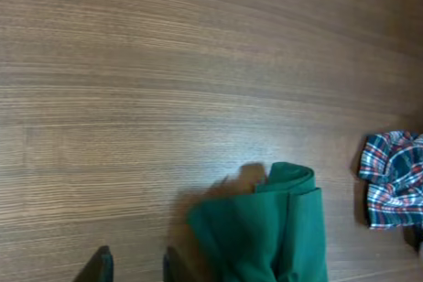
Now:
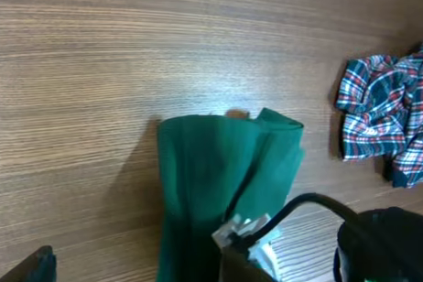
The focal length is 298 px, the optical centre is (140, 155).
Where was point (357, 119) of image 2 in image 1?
[381, 189]
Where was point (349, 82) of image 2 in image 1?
[370, 155]
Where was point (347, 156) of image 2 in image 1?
[373, 224]
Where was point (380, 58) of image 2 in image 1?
[399, 133]
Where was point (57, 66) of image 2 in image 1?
[114, 133]
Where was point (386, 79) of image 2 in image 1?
[406, 153]
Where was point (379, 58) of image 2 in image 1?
[398, 133]
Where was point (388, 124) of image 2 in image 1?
[413, 195]
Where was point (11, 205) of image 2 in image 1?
[66, 247]
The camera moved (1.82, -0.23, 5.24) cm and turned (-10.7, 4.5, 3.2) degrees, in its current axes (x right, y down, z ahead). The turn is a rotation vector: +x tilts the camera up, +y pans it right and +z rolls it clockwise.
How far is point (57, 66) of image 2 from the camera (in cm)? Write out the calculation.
Same point in image 1: (114, 133)
Lens distortion: small
Corrected for the turn = (114, 133) rotated by (10.7, -4.5, -3.2) degrees = (86, 77)
Parallax in x = 86 - 57 = 29 px
Pixels from centre = 86 - 140 = -54 px
Depth = (focal length * move right - pixels from centre * move ahead) / parallax = (298 * 1.82 - (-54) * 5.24) / 29 = (542.36 - (-282.96)) / 29 = 825.32 / 29 = 28.5 cm
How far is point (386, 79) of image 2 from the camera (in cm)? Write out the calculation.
Same point in image 1: (406, 153)
Lens distortion: too large to triangulate
Depth by eye ≈ 43.5 cm
